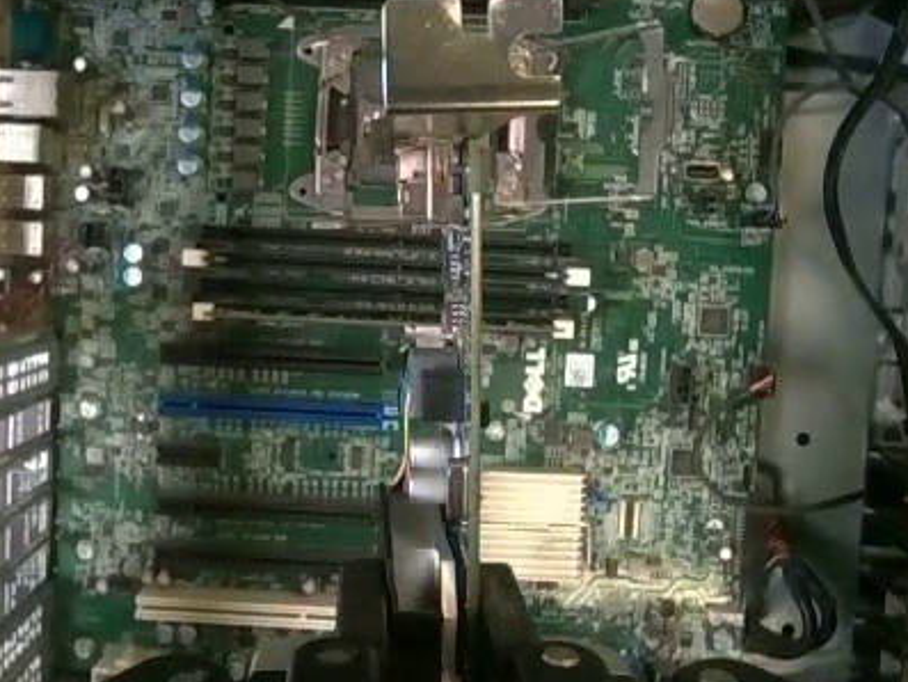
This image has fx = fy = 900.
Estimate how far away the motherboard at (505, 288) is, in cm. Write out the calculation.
Actual span ≈ 28.5 cm
Endpoints: (52, 275), (768, 296)
Span in the image = √((768 - 52)² + (296 - 275)²) = 716 px
Distance from the camera = focal length · actual span / span in the image = 900 · 28.5 / 716 = 35.8 cm
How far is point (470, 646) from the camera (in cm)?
13.0
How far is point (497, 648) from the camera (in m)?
0.116
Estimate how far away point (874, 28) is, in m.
0.361
